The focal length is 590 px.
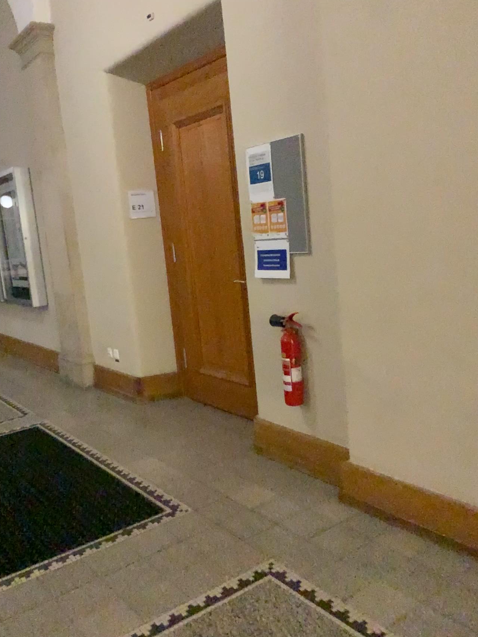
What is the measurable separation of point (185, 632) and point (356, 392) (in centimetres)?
126

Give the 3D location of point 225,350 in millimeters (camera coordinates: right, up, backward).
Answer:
(-105, -239, -4424)

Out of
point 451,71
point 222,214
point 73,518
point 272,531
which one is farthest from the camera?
point 222,214

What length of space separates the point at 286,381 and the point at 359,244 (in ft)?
3.39

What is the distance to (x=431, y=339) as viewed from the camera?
7.97 ft

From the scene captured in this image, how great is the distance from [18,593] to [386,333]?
6.12ft

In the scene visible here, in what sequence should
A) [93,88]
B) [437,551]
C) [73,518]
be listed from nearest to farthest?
[437,551]
[73,518]
[93,88]

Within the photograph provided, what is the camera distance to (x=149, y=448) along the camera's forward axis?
154 inches

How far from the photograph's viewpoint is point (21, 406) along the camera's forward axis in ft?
16.3

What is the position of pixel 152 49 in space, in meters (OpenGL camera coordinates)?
(-0.60, 1.86, -4.05)

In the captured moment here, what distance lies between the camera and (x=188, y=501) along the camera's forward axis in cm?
310

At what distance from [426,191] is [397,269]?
0.35 meters

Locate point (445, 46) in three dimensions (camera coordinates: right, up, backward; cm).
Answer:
(75, 99, -216)

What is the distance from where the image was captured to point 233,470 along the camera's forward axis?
3.46 m

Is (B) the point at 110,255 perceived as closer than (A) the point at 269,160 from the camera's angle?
No

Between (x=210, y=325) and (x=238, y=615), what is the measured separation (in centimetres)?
258

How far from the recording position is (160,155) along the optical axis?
4.77 m

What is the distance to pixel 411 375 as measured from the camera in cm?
254

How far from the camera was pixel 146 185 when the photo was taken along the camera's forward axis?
4786 millimetres

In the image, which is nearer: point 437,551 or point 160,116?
point 437,551

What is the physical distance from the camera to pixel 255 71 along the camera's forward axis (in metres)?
3.18

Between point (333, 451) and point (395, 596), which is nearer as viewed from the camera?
point (395, 596)

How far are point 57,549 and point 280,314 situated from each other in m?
1.61
